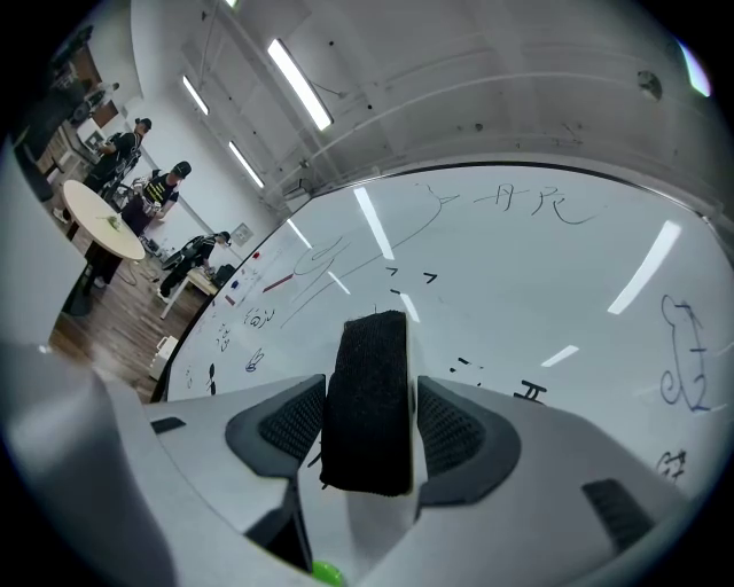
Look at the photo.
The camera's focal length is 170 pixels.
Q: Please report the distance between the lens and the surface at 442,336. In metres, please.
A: approximately 0.124 metres
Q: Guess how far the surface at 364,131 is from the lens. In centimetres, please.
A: approximately 178.5 centimetres
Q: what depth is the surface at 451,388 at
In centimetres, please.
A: approximately 8.2 centimetres
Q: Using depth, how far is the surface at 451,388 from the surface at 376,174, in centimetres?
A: approximately 193.7 centimetres
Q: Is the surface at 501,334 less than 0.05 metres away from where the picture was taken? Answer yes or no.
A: no
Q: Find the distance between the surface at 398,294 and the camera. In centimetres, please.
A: approximately 16.7 centimetres
